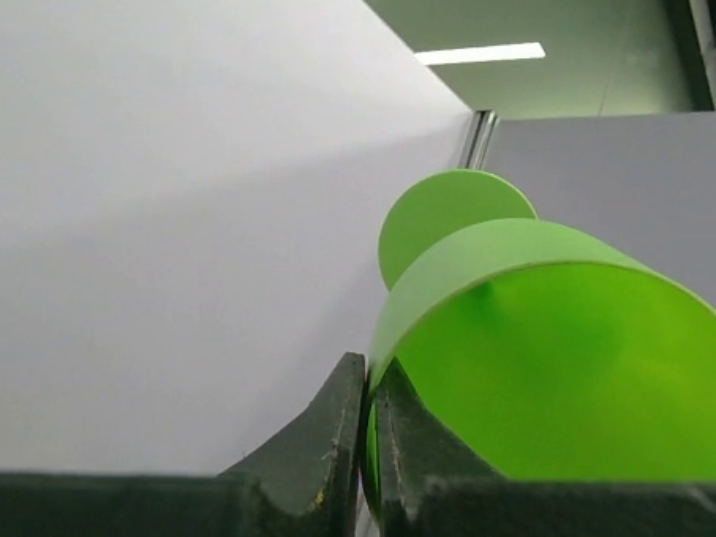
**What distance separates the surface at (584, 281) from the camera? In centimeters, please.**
16.4 cm

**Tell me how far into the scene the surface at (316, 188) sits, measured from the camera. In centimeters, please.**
72.7 cm

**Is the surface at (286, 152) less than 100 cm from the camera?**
yes

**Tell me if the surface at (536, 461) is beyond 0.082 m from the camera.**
yes

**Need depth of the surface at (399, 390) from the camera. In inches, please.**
4.6 in

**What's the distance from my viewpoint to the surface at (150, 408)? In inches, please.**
23.3 in

